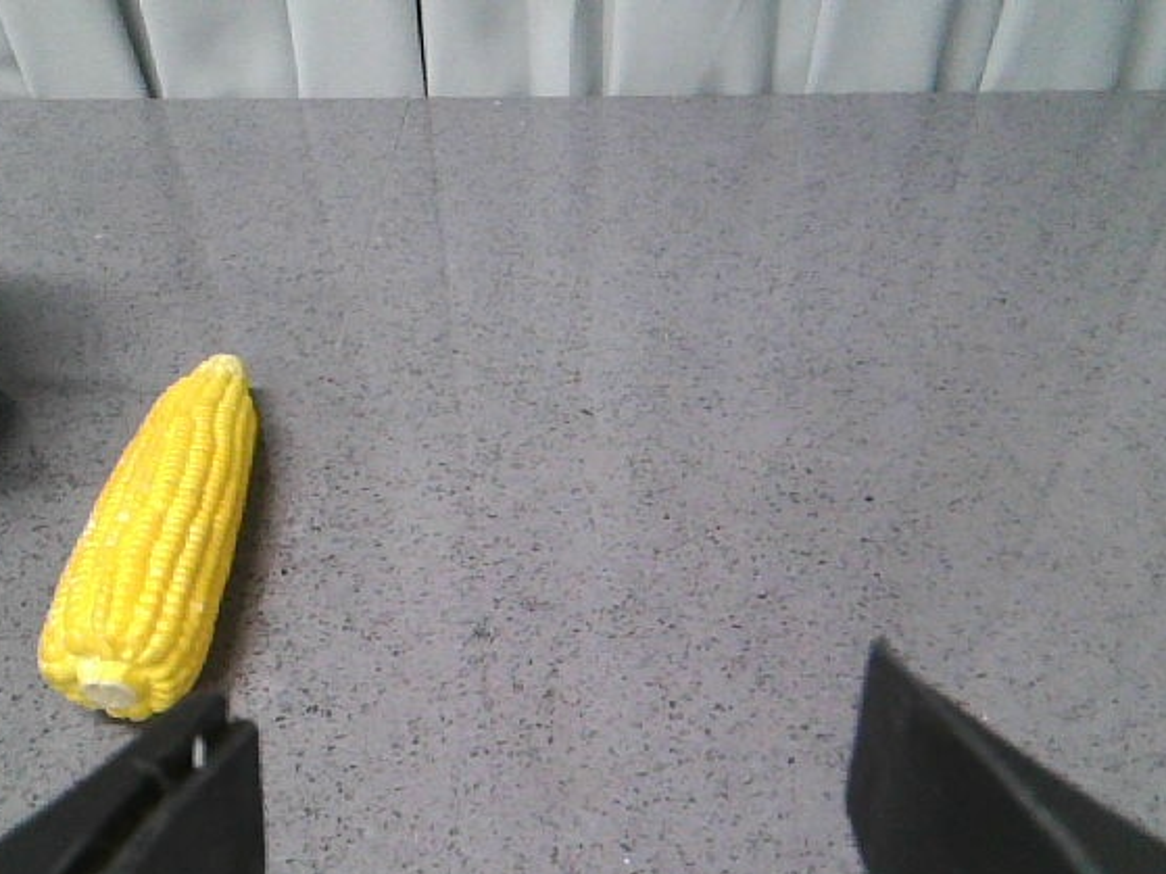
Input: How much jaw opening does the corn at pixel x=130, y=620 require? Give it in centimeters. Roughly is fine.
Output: approx. 5 cm
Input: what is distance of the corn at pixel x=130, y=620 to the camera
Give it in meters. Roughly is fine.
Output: approx. 0.32 m
